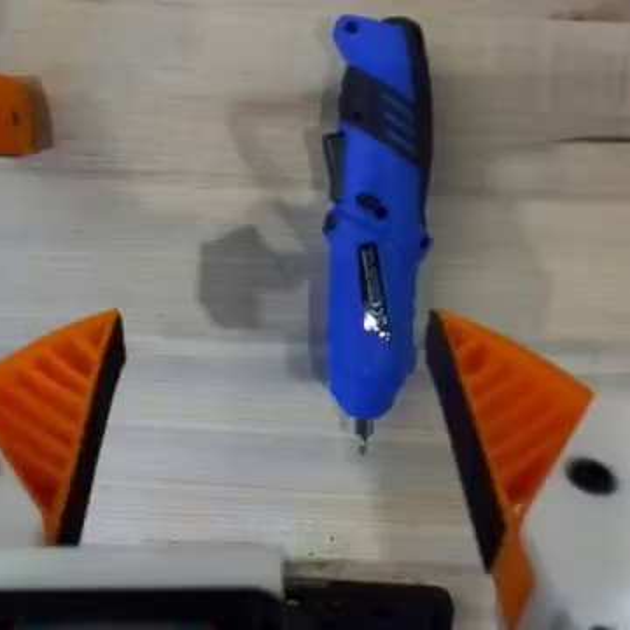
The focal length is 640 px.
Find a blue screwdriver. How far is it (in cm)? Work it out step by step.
Location: (380, 142)
Edges: (326, 234), (427, 234)
Apparent span = 427 − 326 = 101 px
True span ≈ 5.1 cm
Distance = focal length × true span / apparent span = 640 × 5.1 / 101 = 32.3 cm
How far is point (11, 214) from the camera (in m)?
0.361
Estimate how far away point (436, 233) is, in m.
0.355
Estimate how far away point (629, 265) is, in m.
0.356
